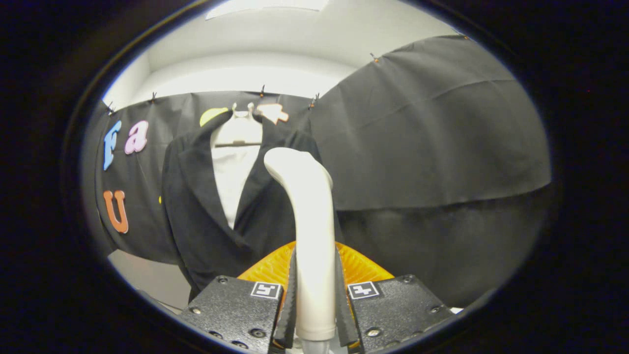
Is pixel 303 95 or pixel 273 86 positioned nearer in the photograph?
pixel 273 86

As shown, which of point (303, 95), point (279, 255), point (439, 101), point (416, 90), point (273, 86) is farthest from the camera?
point (303, 95)

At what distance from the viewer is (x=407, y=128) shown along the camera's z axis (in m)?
0.437

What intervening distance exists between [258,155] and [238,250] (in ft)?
0.761

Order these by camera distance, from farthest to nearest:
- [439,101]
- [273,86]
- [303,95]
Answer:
[303,95] > [273,86] > [439,101]

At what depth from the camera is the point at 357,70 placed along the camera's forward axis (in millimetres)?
579

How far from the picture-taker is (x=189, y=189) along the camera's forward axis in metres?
0.235

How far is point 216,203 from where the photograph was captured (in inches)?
9.77

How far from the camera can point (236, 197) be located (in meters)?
0.288

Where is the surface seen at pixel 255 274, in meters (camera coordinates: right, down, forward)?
(-0.041, 0.070, 0.078)

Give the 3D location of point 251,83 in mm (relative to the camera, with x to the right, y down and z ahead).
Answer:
(-449, -731, 794)

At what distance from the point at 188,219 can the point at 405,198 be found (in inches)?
23.43

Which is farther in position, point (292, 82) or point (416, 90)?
point (292, 82)

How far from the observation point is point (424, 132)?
0.385 metres

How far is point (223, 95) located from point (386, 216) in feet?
3.680

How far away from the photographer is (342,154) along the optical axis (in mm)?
711

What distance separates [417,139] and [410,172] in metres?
0.123

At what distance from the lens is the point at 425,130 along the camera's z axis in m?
0.381

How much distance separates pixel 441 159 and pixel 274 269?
483mm

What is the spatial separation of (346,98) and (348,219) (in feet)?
2.176

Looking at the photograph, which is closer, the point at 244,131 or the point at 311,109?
the point at 244,131

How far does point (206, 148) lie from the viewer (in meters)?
0.271

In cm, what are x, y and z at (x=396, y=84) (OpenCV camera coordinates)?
(28.8, -40.1, 42.8)
